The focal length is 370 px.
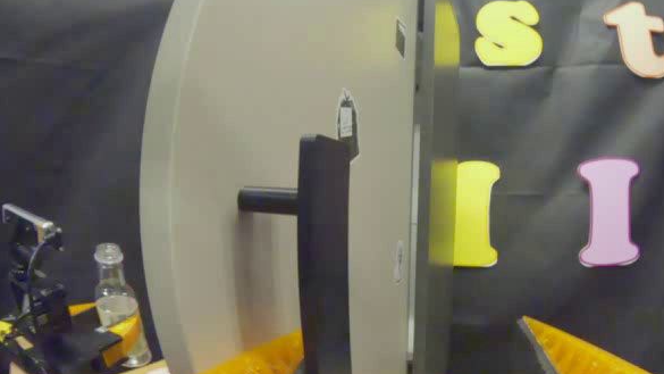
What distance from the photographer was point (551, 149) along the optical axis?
69.8cm

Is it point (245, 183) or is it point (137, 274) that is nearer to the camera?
point (245, 183)

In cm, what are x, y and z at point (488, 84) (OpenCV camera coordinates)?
(35.7, -27.6, 76.5)

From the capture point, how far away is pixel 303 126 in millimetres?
183

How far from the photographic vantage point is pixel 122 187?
0.856 meters

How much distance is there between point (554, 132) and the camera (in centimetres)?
69.4

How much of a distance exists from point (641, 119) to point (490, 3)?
0.499 meters

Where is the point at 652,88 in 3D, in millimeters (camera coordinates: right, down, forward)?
(724, -273, 574)

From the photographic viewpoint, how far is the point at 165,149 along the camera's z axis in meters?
0.110

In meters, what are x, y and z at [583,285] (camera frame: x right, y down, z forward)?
(0.552, 0.261, 0.647)

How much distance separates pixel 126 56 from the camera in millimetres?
847

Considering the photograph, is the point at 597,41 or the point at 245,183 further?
the point at 597,41

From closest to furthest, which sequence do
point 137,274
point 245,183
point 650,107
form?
1. point 245,183
2. point 650,107
3. point 137,274

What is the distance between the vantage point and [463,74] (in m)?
0.793

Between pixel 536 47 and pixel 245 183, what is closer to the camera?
pixel 245 183

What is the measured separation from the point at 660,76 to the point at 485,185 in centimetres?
55.0

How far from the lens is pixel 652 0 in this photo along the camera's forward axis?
551 mm

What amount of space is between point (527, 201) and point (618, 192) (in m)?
0.217

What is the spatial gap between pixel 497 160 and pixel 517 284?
13.01 inches

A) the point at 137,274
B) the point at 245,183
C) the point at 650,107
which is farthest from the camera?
the point at 137,274

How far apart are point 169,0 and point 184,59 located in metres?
1.101

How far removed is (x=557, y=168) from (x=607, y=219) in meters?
0.178

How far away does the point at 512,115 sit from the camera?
29.18 inches
